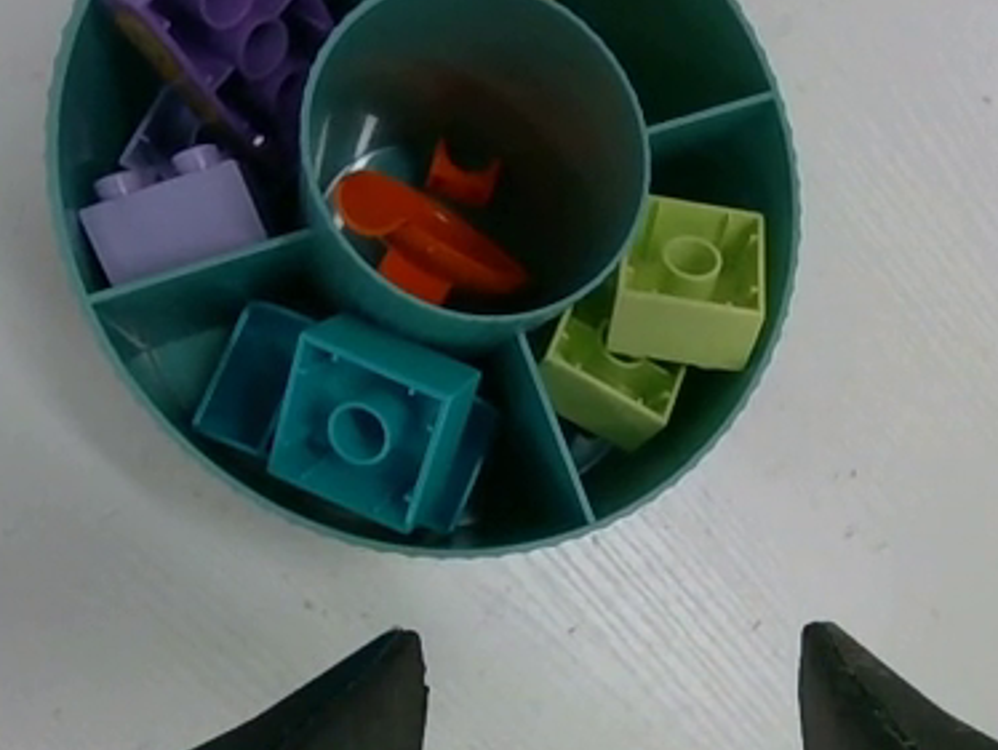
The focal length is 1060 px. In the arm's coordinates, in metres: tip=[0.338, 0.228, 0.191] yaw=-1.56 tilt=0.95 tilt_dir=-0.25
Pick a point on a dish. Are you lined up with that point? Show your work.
Dish: at (430, 537)
Going straight down, the gripper lands at: (436, 601)
Offset right in the picture: about -0.014 m
Offset up in the picture: about 0.017 m
Picture right, in the arm's axes = (cos(yaw), sin(yaw)) = (cos(-1.56), sin(-1.56)) = (0.011, -1.000)
Picture up, in the arm's axes = (-sin(yaw), cos(yaw)) = (1.000, 0.011)
Move = offset right * picture right + offset up * picture up = -0.014 * (0.011, -1.000) + 0.017 * (1.000, 0.011) = (0.017, 0.014) m
Goal = tip + move = (0.338, 0.228) + (0.017, 0.014) = (0.355, 0.242) m
Distance to move = sqrt(0.017^2 + 0.014^2) = 0.022 m
Lined up (within 0.02 m)? 0.022 >= 0.02, so no
